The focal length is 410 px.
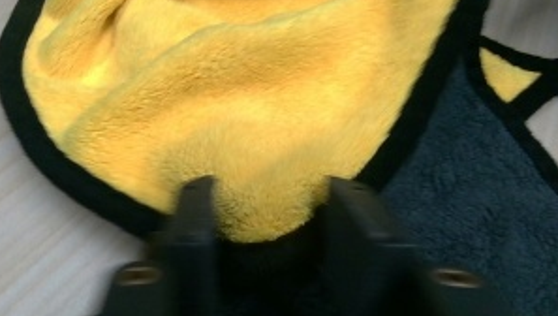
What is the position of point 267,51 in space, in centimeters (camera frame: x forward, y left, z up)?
(13.7, 0.4, 3.5)

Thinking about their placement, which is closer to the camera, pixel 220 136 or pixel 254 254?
pixel 254 254

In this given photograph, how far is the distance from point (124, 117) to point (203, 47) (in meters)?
0.034

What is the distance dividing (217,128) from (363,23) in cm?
6.8

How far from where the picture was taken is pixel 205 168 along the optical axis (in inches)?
4.48

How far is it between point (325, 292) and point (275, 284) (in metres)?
0.013

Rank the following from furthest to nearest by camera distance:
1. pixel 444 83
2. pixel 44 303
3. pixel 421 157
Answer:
1. pixel 421 157
2. pixel 444 83
3. pixel 44 303

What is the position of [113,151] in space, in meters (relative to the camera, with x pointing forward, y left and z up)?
(0.123, 0.052, 0.002)

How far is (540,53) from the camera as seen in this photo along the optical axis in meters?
0.215

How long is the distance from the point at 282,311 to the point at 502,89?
15.2cm

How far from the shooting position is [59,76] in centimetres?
16.4

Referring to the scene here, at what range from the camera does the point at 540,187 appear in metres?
0.160

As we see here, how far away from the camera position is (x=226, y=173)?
11.1 centimetres

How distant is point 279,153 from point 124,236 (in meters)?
0.061

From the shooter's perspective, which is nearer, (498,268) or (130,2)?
(498,268)

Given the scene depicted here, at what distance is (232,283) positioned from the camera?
0.321 feet

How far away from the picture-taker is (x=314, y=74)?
145 mm

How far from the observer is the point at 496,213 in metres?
0.151

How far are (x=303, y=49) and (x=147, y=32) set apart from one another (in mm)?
74

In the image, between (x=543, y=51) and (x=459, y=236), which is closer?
(x=459, y=236)

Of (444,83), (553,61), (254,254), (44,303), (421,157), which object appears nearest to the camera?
(254,254)

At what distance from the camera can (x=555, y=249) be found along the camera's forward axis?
0.145 metres

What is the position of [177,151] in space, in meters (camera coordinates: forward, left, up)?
(0.122, 0.031, 0.002)
